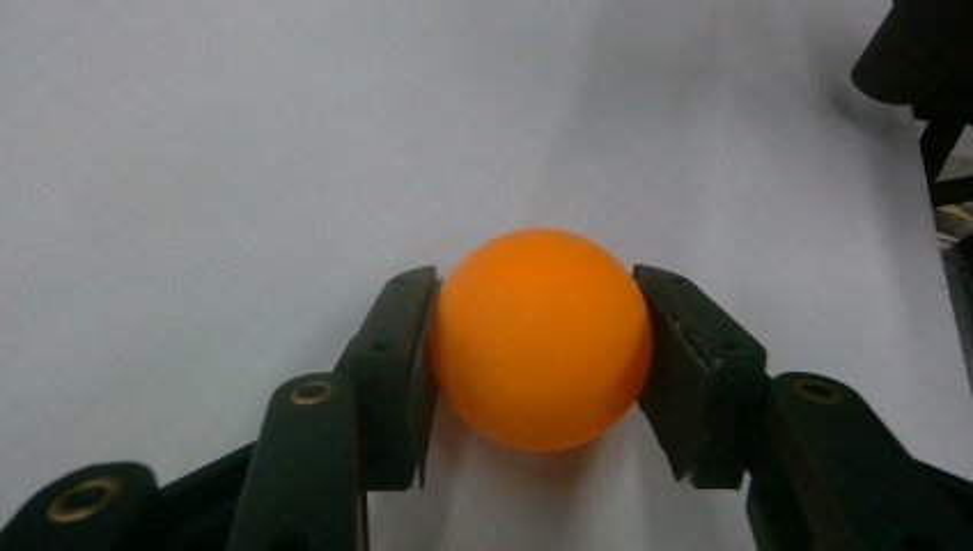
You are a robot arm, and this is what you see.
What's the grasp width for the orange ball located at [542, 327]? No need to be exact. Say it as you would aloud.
Thirty-four millimetres

